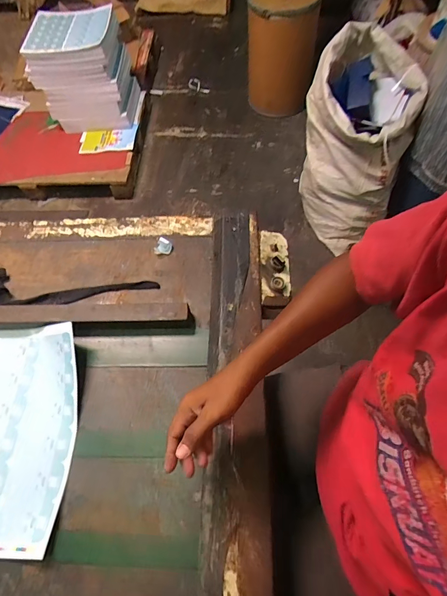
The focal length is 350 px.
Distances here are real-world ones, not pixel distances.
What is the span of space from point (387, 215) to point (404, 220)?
1.290 metres

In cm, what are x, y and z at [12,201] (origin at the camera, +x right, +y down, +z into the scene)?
(-116.6, -53.5, 193.0)

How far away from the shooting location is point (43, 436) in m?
0.592

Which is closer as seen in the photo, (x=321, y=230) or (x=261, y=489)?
(x=261, y=489)

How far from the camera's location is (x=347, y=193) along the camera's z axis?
1.492 meters

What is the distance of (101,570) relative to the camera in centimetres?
50.6

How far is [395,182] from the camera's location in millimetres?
1426

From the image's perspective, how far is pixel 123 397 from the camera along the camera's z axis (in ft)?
2.025

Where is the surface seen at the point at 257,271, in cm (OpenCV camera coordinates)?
(7.0, -5.3, 71.2)

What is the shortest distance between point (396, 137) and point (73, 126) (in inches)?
68.24

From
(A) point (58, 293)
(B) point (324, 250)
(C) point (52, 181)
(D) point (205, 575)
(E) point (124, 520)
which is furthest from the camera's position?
(C) point (52, 181)

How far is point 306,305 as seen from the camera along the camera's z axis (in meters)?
0.481

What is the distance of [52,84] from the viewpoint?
1.780m

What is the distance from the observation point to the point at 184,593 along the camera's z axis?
485 mm

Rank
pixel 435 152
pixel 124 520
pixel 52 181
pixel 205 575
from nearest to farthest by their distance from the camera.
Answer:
pixel 205 575 → pixel 124 520 → pixel 435 152 → pixel 52 181

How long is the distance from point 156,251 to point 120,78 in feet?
7.314

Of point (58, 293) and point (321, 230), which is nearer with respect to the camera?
point (58, 293)

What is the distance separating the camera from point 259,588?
0.474 meters

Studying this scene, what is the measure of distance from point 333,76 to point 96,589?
1.659 metres

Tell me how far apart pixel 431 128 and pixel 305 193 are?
53.2 centimetres

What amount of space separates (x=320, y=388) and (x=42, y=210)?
73.32 inches

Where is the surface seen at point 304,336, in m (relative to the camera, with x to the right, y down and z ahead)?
(0.115, 0.055, 0.496)

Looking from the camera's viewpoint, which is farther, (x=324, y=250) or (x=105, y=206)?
(x=105, y=206)
